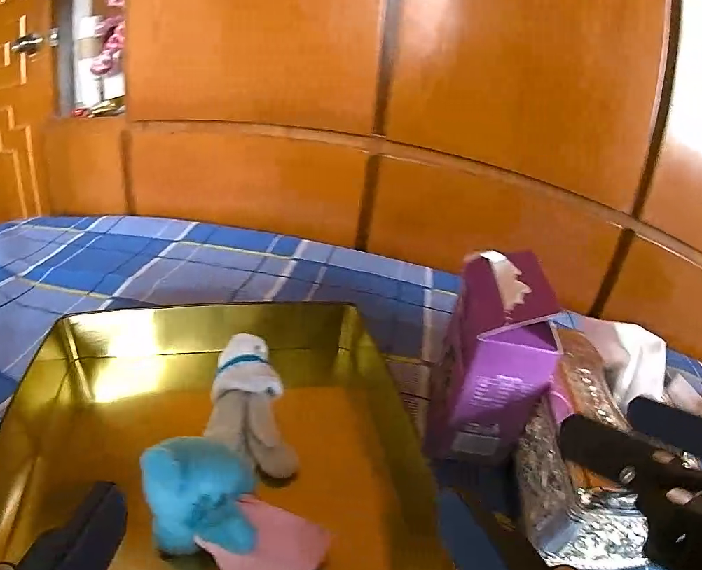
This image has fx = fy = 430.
Operator: In the actual world, the blue plush toy at <195, 492> is how far from the shiny gold tray at <90, 366> in mm?
Robot: 226 mm
Operator: Compute the depth of the orange wooden wardrobe at <426, 51> in camera coordinates. [mm]
Robot: 489 mm
Operator: Out of the beige plush toy at <247, 401> and the blue plush toy at <195, 492>, which one is the farther away?
Robot: the beige plush toy
Operator: How far away from the viewer does the shiny gold tray at <90, 366> sit in mm?
Robot: 338 mm
Operator: From where this photo was taken, how far away is the point at <487, 233> in mm?
Robot: 586 mm
